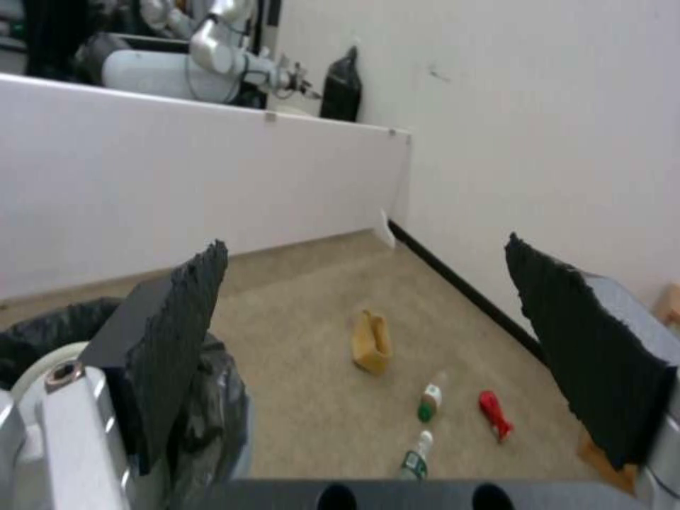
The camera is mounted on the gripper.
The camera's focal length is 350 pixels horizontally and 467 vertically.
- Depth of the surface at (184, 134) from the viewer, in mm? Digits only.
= 974
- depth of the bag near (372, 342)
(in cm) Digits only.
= 106.8
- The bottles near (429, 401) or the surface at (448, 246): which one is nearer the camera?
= bottles near (429, 401)
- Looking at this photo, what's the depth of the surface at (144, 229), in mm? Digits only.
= 991
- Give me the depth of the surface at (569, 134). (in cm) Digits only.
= 131.7
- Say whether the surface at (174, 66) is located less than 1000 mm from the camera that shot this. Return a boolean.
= false
